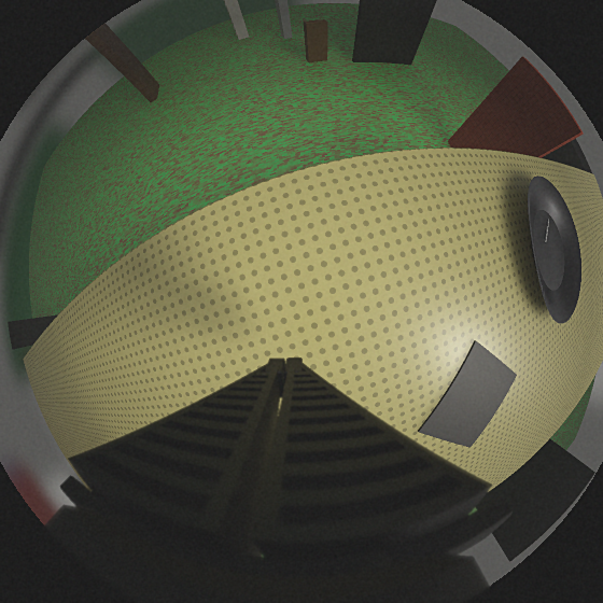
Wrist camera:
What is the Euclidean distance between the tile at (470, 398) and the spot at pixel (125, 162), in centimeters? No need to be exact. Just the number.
234
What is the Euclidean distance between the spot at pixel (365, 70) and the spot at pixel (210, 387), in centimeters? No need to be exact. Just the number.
218
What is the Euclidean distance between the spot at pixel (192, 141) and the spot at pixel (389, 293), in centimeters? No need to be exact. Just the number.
166
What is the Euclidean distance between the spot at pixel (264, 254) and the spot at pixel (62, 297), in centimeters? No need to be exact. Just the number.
276
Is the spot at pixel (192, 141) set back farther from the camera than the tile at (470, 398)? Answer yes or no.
yes
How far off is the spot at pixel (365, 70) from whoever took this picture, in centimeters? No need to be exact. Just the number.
92
